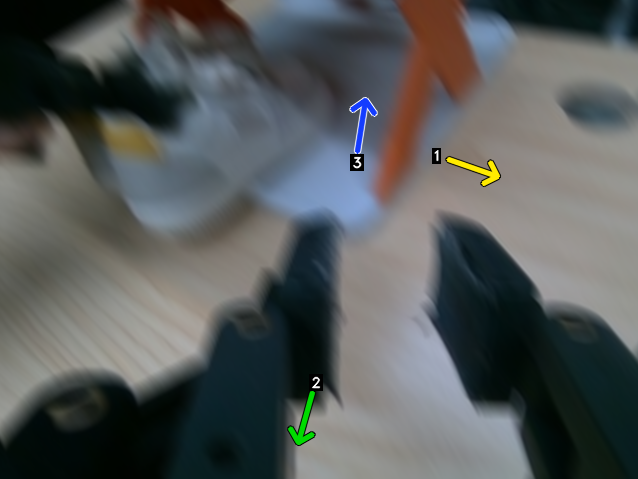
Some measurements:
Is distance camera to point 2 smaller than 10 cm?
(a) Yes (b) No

(b)

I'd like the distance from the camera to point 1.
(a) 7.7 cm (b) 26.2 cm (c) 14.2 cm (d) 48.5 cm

(b)

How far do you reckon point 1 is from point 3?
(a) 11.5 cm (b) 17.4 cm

(a)

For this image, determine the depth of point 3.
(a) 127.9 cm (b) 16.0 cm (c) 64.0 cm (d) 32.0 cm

(d)

